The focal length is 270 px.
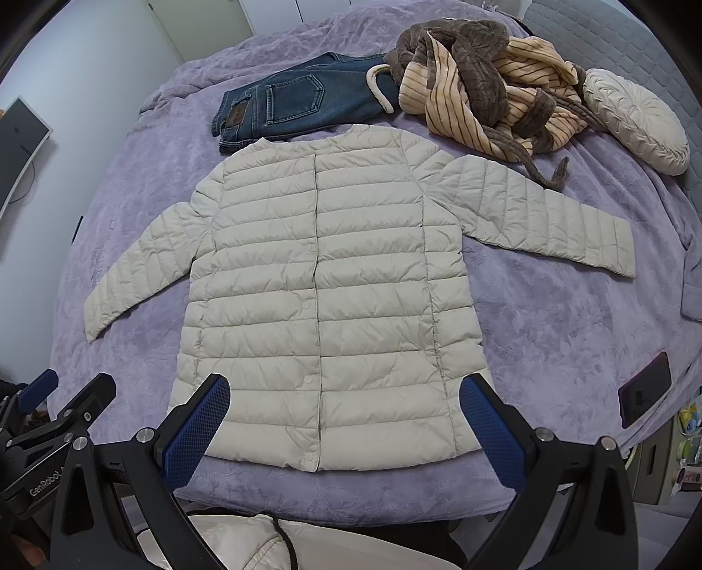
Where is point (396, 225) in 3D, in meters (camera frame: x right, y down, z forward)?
(0.063, -0.083, 0.367)

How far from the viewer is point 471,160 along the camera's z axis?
15.29 inches

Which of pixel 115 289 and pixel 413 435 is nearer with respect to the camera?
pixel 413 435

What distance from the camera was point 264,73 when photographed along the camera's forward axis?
0.648 metres

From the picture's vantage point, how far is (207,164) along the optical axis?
518 millimetres

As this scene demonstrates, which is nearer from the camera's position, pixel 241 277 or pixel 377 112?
pixel 241 277

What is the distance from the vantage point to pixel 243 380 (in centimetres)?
30.9

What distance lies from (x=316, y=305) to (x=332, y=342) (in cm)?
5.1

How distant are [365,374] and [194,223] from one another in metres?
0.387

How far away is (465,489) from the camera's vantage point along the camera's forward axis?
0.238 meters

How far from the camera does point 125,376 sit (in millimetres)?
356

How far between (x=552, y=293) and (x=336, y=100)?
0.547m

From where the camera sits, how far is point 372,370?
0.305 metres

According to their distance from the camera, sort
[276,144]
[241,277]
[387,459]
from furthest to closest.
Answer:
[276,144]
[241,277]
[387,459]

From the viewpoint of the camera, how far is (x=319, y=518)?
241mm

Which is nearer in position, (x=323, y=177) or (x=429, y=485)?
(x=429, y=485)

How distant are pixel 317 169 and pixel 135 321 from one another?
0.441m

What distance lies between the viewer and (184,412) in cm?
7.8

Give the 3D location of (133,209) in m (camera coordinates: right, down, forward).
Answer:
(-0.553, -0.202, 0.512)

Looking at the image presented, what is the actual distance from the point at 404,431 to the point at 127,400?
475 millimetres

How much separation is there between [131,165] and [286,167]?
26.47 inches

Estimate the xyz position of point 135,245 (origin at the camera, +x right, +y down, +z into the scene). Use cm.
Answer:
(-45.7, -9.1, 44.1)

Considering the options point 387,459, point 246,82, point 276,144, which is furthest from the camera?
point 246,82
